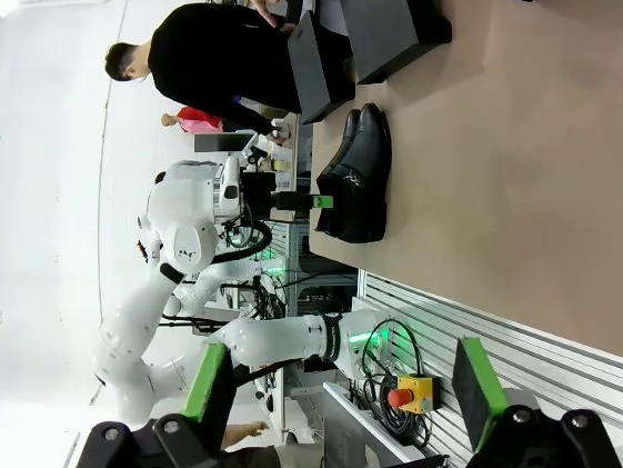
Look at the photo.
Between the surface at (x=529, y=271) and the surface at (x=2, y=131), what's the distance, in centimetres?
Around 583.1 centimetres
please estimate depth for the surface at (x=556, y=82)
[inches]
Around 13.9 inches
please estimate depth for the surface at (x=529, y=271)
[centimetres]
Around 40.4 centimetres
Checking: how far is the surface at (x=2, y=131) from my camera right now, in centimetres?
Around 405.8 centimetres
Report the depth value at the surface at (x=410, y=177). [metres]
Around 0.664 metres
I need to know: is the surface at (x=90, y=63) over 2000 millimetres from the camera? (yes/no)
Yes
